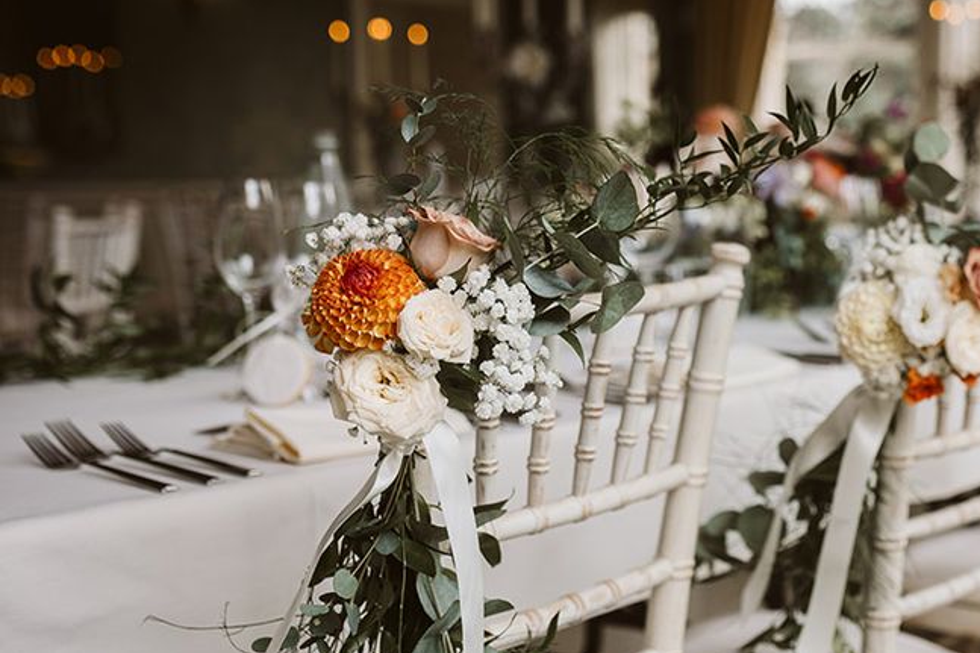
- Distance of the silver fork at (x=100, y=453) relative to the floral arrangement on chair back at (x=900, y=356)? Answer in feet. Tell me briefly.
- About 2.1 ft, straight-line.
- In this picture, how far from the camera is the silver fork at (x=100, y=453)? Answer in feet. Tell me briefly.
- About 5.4 ft.
